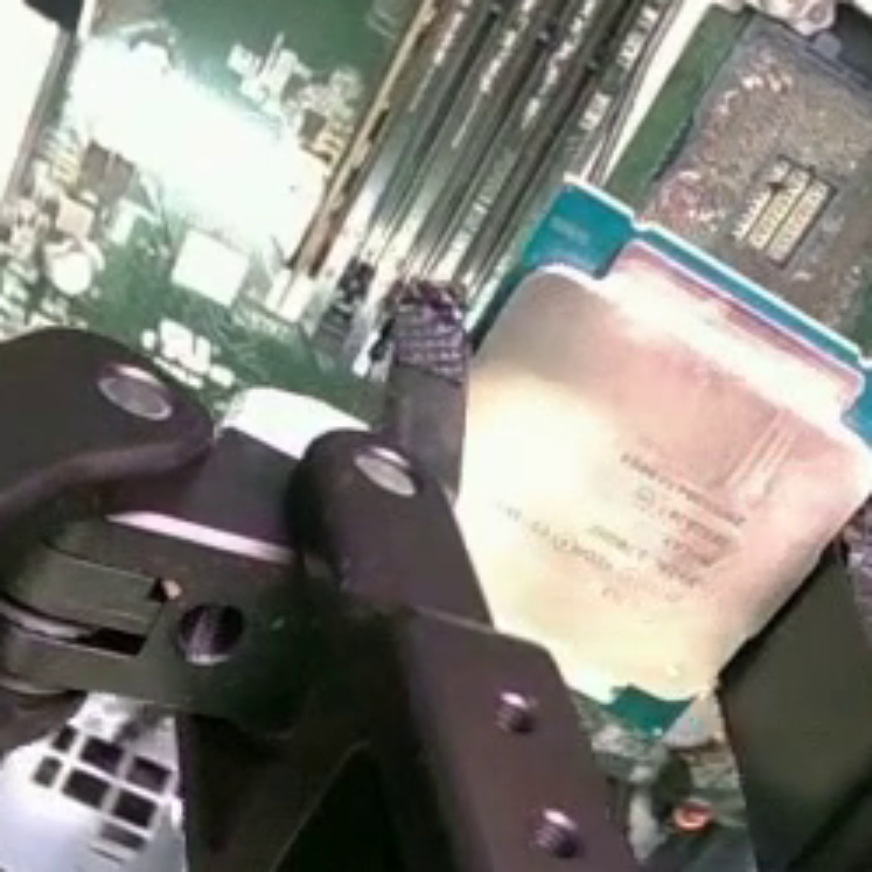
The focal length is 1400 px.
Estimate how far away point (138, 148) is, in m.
0.275
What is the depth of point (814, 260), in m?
0.278
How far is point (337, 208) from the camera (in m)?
0.276
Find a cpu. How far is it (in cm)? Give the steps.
Pixel: (681, 467)
Opposite edges: (470, 364), (803, 572)
Size in pixels = √((803 - 470)² + (572 - 364)²) = 393 px
Physical size ≈ 4.2 cm
Distance = focal length · physical size / size in pixels = 1400 · 4.2 / 393 = 15.0 cm
